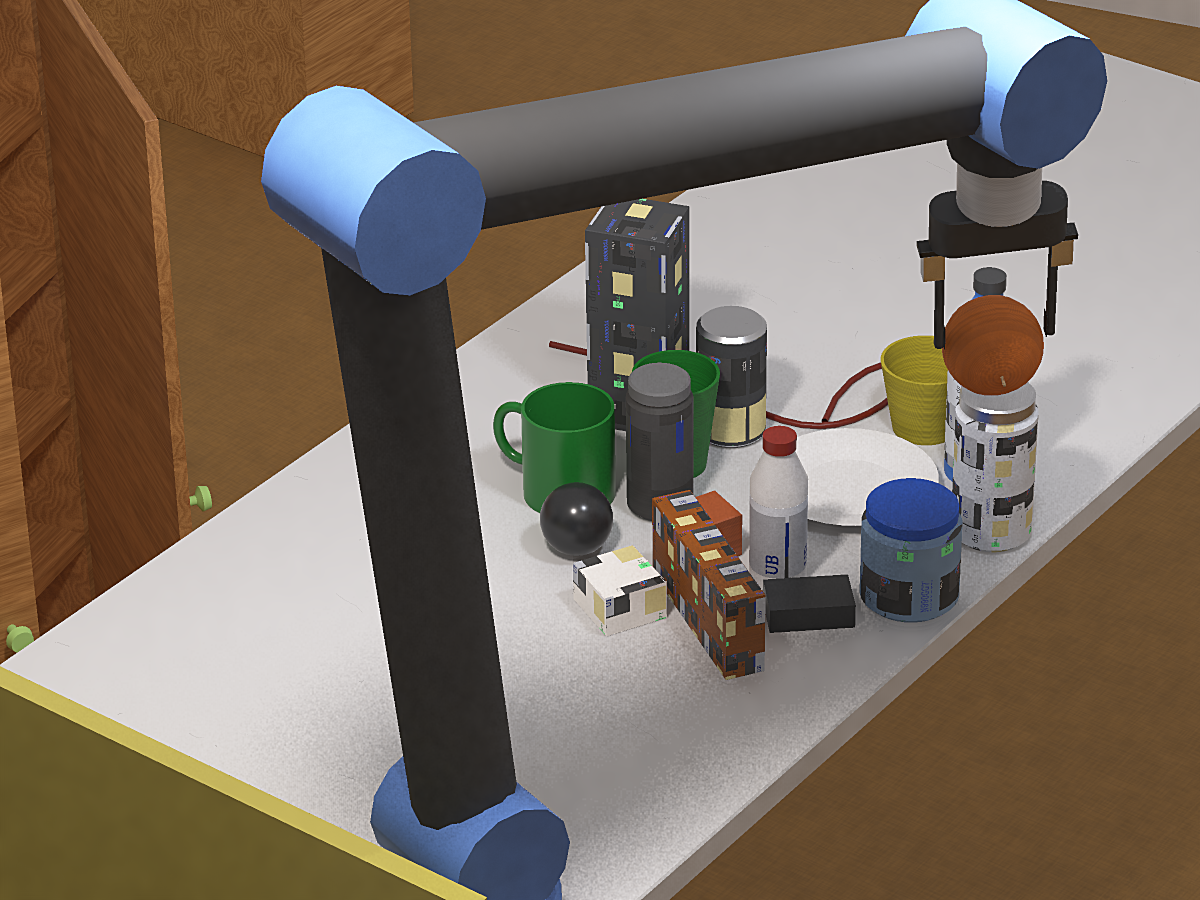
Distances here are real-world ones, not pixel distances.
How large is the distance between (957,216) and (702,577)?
468 millimetres

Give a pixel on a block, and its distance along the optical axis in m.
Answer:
[809,603], 3.509 m

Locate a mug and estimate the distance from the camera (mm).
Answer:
(562, 439), 3620 mm

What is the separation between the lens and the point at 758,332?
3707 millimetres

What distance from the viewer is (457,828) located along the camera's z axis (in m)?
3.074

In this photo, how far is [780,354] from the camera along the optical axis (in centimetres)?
390.3

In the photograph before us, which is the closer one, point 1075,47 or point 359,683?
point 1075,47

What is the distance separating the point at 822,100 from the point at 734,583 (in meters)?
0.627

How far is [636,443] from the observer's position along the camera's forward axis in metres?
3.618

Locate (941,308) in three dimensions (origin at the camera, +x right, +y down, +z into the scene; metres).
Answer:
(0.276, -0.114, 3.225)

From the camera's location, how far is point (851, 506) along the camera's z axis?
367.2cm

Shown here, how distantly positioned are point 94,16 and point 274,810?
2.966 m

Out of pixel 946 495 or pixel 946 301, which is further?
pixel 946 301

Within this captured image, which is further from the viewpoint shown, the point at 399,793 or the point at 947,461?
the point at 947,461

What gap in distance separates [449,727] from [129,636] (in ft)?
1.928

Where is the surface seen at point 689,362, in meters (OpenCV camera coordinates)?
(0.083, -0.082, 3.720)

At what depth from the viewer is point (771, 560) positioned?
3.548 m

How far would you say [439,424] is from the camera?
286.2 cm

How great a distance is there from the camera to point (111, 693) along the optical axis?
3.452 meters
